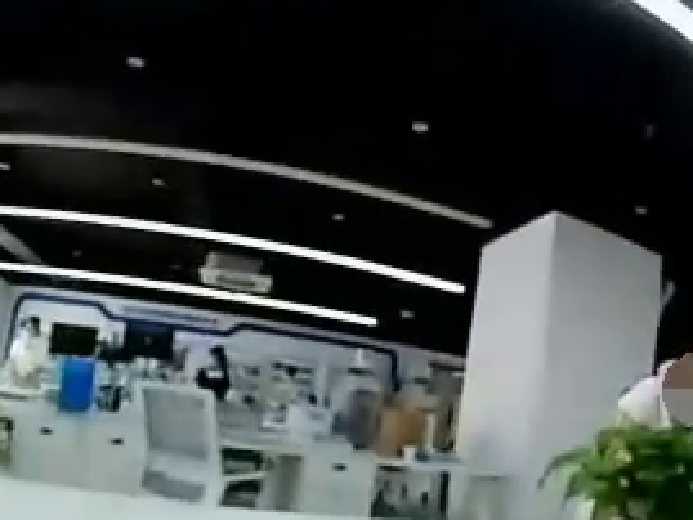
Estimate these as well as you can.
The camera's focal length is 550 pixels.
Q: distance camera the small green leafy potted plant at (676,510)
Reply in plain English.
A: Roughly 60 cm.
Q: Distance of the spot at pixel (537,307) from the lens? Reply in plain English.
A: Roughly 324 cm from the viewpoint.
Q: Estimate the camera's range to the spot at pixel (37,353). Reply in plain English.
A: About 465 cm.
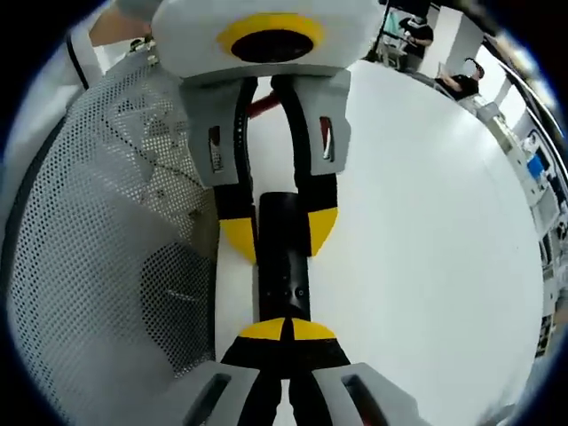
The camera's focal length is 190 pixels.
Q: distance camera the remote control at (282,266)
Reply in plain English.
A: Roughly 14 cm.
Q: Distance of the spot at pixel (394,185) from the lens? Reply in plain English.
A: Roughly 19 cm from the viewpoint.
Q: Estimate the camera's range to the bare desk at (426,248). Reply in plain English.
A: About 16 cm.
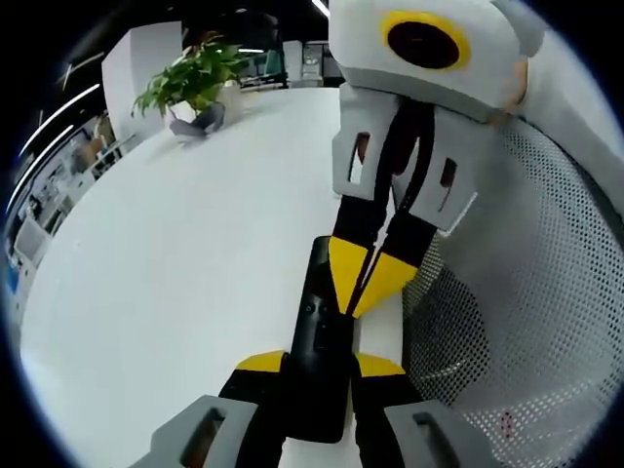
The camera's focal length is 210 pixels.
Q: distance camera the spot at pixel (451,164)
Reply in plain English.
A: Roughly 8 cm.
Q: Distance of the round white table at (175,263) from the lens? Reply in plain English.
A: Roughly 18 cm from the viewpoint.
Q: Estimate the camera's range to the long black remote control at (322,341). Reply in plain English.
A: About 12 cm.
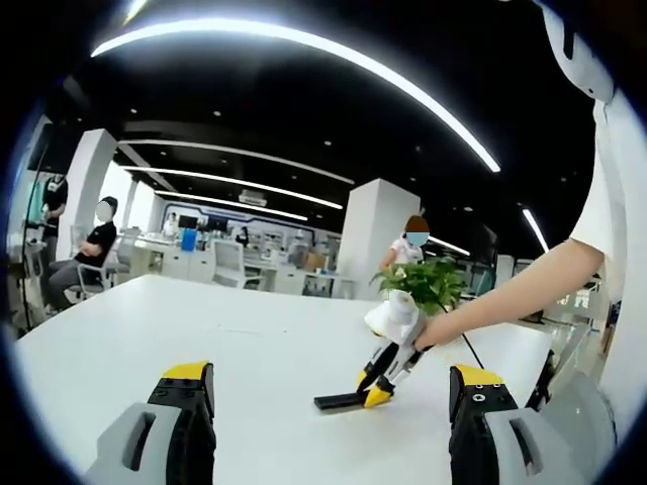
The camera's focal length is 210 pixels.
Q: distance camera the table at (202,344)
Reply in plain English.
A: Roughly 40 cm.
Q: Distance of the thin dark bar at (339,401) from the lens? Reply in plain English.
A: Roughly 30 cm from the viewpoint.
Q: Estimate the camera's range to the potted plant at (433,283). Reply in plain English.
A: About 72 cm.
